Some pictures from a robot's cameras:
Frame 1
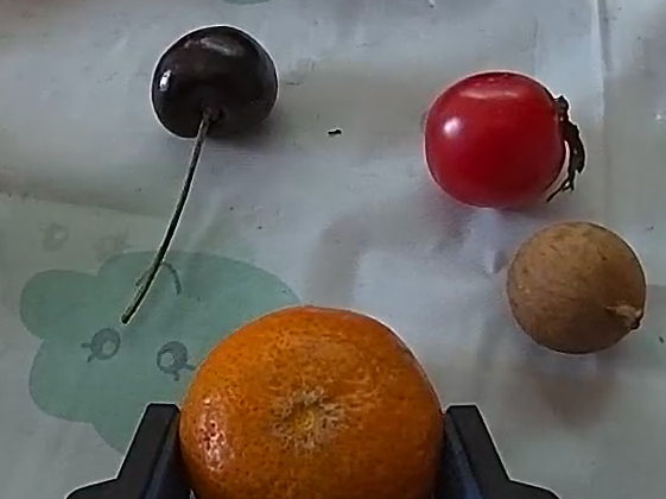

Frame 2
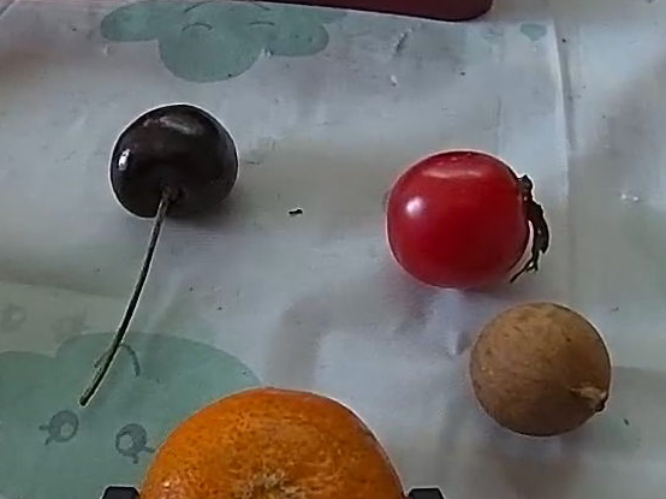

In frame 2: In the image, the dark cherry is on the left.
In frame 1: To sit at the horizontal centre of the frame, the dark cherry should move right.
